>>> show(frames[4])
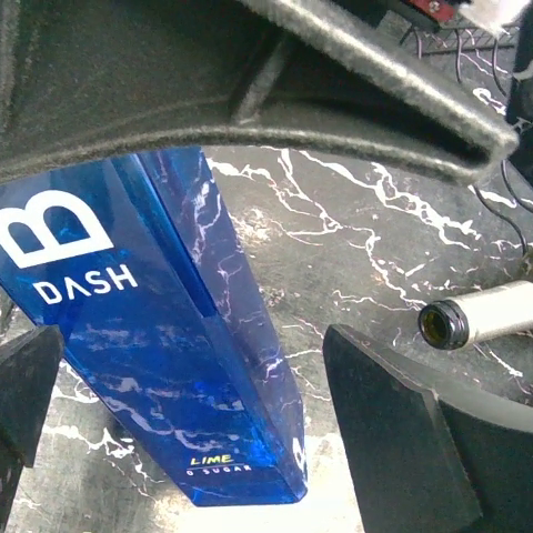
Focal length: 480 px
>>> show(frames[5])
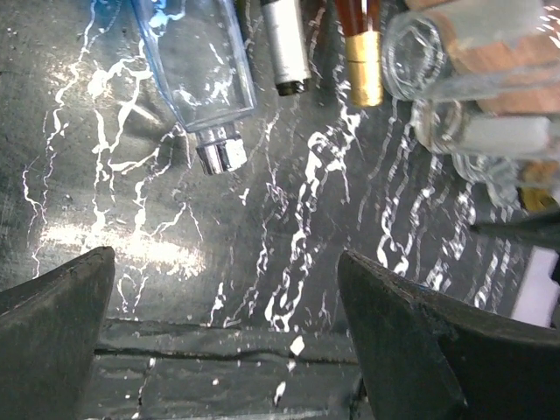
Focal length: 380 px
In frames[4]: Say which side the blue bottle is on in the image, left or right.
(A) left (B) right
A
